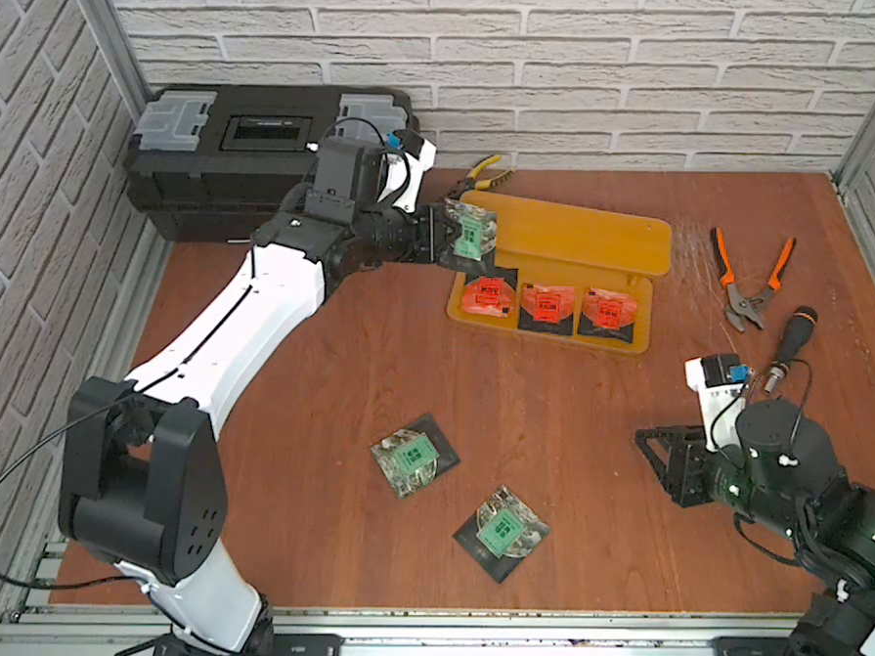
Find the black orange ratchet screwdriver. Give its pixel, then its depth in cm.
(806, 317), 101.3 cm
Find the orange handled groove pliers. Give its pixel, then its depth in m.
(740, 310), 1.047 m
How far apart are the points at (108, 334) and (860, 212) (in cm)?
125.8
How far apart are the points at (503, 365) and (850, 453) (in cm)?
46.5
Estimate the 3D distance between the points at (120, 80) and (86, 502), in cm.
79.6
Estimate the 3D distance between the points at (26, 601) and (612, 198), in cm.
97.6
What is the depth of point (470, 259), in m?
0.863
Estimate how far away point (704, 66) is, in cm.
110.9
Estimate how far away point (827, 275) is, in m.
1.104
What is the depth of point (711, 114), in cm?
118.5
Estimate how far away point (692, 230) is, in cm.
116.0
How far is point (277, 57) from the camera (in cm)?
109.3
